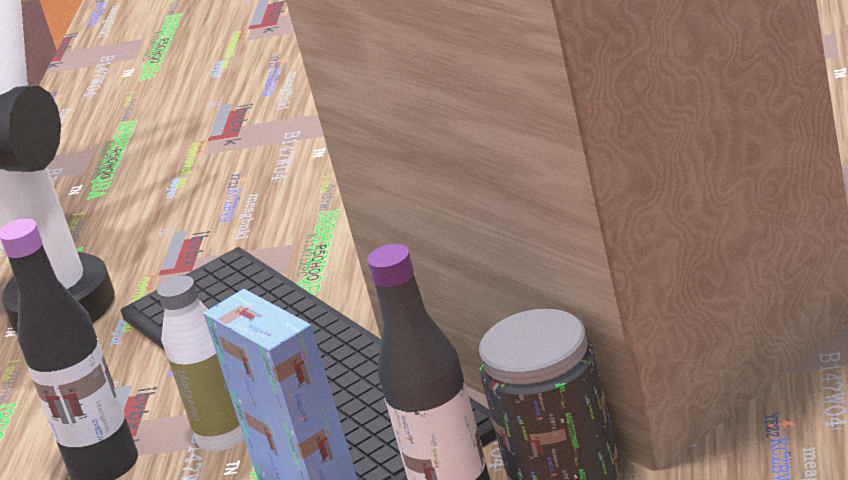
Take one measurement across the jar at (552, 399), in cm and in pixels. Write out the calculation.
Real size ≈ 8.4 cm
Opposite edges: (490, 413), (602, 388)
Size in the image = sqrt((602 - 490)^2 + (413 - 388)^2) = 115 px
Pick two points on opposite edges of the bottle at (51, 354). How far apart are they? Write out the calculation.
Real size ≈ 5.9 cm
Opposite edges: (27, 364), (97, 338)
Size in the image = sqrt((97 - 27)^2 + (364 - 338)^2) = 75 px
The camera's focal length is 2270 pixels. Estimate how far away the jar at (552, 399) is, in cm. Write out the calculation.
Distance from the camera = focal length * real size / size in the image = 2270 * 8.4 / 115 = 165.8 cm
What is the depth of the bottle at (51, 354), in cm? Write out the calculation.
Distance from the camera = focal length * real size / size in the image = 2270 * 5.9 / 75 = 178.6 cm
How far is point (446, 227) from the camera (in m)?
1.766
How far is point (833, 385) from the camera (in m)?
1.755
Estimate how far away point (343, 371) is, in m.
1.897
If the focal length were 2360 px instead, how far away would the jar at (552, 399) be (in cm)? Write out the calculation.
Distance from the camera = focal length * real size / size in the image = 2360 * 8.4 / 115 = 172.4 cm
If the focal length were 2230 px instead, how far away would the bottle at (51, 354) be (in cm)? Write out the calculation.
Distance from the camera = focal length * real size / size in the image = 2230 * 5.9 / 75 = 175.4 cm
